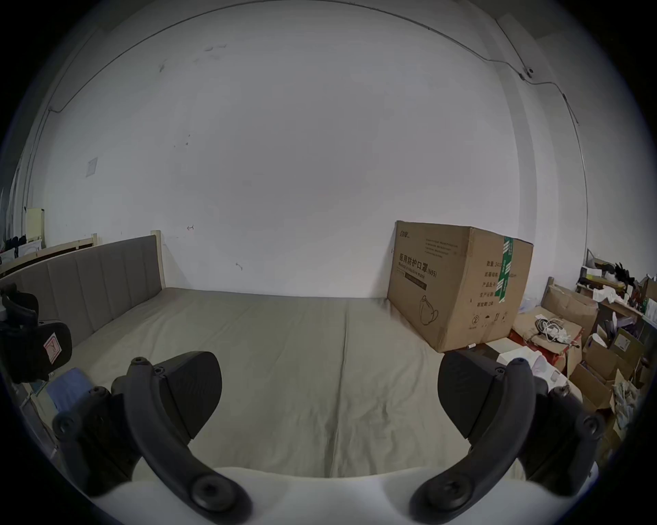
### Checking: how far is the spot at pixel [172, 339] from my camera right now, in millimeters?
about 534 mm

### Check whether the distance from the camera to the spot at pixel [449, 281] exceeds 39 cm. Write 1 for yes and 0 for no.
1

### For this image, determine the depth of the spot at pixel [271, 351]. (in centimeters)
about 60.1 cm

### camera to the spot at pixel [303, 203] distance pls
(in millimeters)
about 1021 mm

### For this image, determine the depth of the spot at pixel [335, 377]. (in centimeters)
about 50.9 cm

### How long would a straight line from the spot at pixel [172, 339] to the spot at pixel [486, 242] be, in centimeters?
about 120.0 cm

